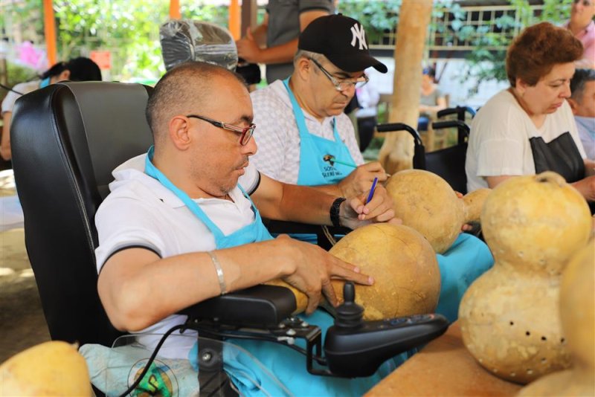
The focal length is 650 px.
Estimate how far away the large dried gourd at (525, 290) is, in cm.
101.0
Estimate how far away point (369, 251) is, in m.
1.44
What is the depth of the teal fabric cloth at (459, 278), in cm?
175.2
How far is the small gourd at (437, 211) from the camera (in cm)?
191.1
